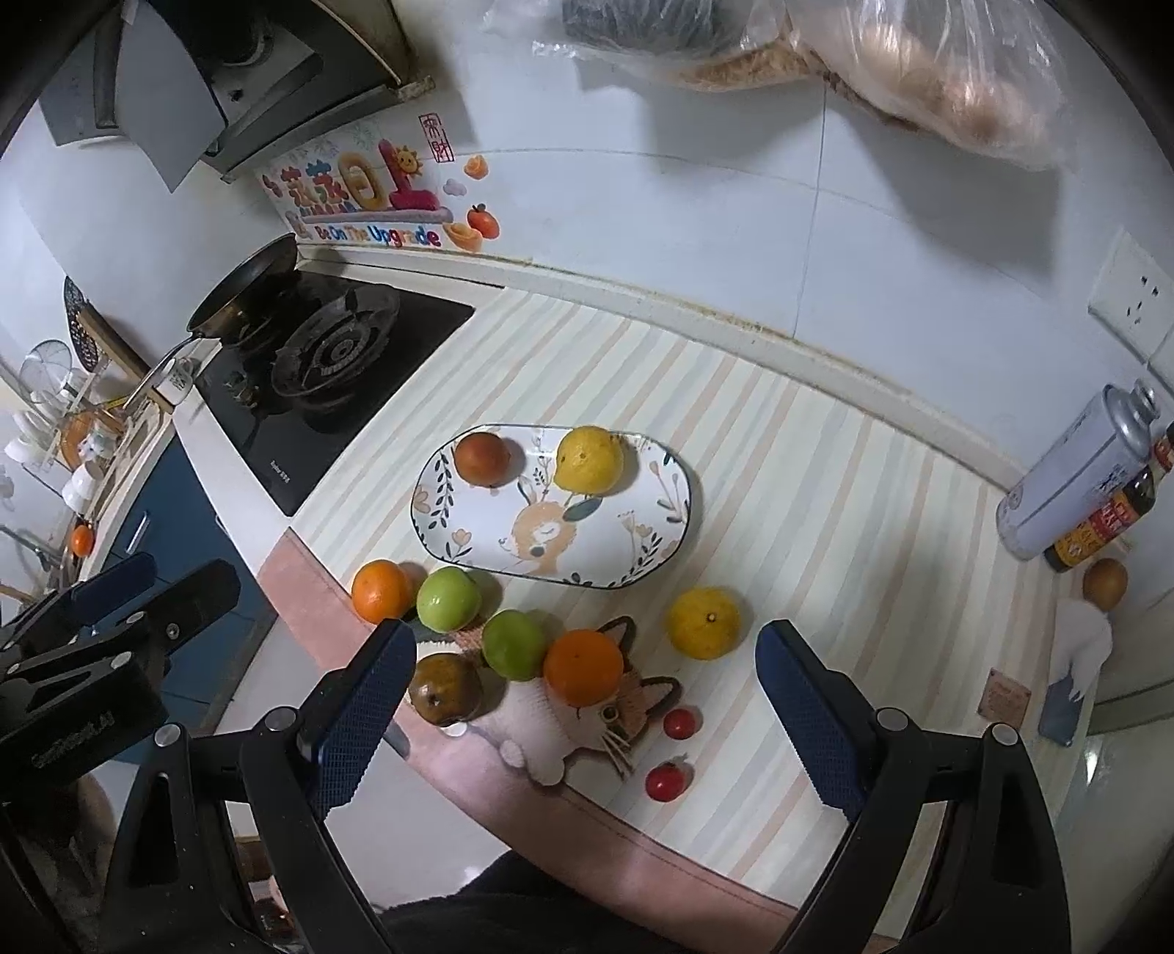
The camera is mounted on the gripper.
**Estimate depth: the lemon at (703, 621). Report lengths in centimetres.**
It's about 31.9 cm away.

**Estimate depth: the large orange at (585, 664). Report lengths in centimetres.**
It's about 32.8 cm away.

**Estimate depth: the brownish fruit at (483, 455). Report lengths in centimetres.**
It's about 42.5 cm away.

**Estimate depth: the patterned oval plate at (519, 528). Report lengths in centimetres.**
It's about 43.8 cm away.

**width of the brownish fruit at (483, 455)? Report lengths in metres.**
Looks like 0.055 m.

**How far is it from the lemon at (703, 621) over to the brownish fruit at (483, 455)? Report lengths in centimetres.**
That's roughly 25.0 cm.

